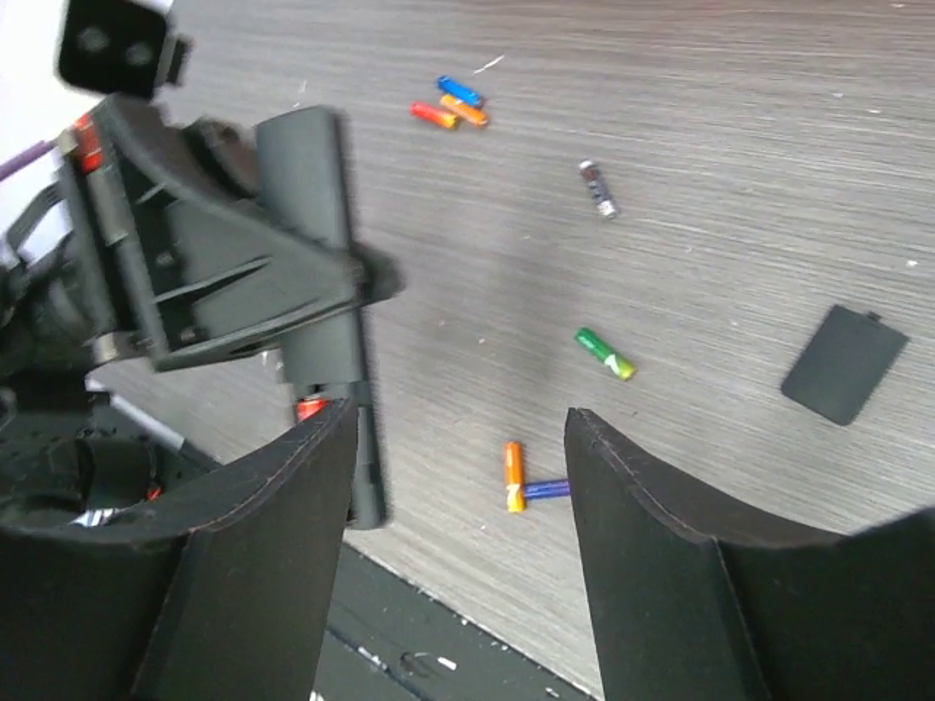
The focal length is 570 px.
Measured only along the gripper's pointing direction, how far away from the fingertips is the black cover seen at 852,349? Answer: 111mm
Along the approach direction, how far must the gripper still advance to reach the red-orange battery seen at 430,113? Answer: 335mm
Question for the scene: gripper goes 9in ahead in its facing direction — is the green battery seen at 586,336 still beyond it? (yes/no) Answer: no
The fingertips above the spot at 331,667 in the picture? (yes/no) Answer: yes
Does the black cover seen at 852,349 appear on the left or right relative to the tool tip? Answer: right
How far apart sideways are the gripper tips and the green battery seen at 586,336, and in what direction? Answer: right 74mm
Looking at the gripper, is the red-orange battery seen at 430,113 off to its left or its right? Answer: left
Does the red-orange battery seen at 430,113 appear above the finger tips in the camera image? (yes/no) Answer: yes
